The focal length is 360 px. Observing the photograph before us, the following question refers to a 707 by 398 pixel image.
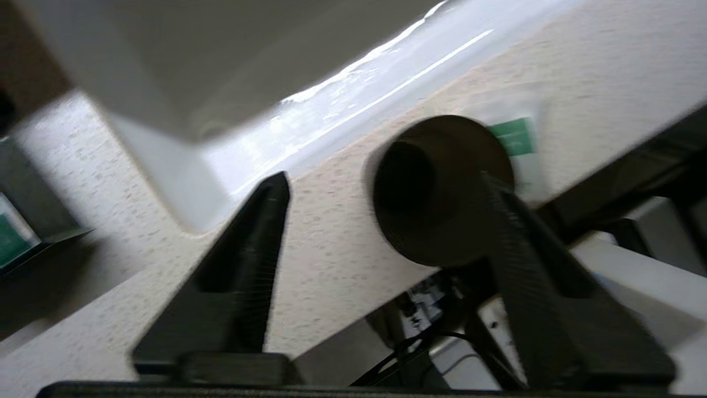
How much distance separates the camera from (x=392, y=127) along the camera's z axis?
0.936ft

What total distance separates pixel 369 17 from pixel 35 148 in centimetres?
33.7

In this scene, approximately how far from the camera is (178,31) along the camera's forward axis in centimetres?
37.4

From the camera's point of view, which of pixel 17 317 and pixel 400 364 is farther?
pixel 400 364

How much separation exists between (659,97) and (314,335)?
35.5 cm

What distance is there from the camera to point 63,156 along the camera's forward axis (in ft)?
0.87

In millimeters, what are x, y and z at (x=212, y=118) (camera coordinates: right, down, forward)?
(-154, -94, 391)

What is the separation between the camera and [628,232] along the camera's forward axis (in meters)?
0.44

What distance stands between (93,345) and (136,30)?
30.1cm

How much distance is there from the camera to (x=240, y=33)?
38.7 centimetres

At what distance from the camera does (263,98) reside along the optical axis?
40.0cm

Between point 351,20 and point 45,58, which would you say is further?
point 351,20

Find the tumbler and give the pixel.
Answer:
[436,187]

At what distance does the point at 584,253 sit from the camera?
1.428 feet

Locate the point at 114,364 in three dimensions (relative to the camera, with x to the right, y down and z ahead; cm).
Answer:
(-19.3, 12.9, 28.8)

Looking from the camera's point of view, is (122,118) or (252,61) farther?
(252,61)

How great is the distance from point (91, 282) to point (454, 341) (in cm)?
39.0

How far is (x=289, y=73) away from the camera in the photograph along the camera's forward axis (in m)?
0.40
